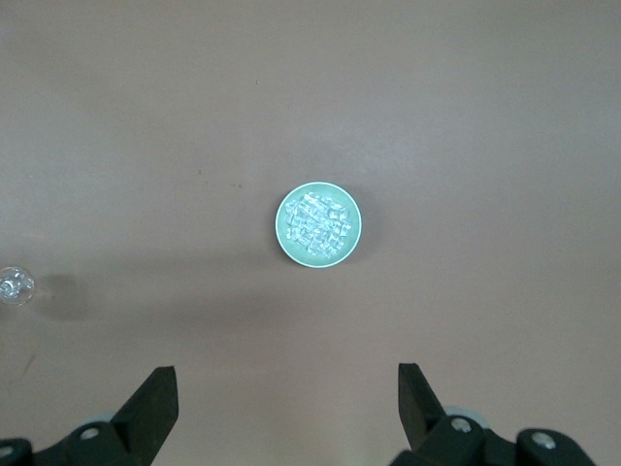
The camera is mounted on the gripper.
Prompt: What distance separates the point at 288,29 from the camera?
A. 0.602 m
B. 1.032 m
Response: A

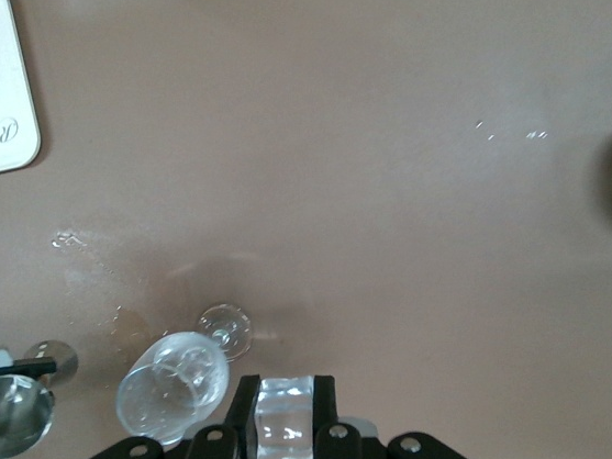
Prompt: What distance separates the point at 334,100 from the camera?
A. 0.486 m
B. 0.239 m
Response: A

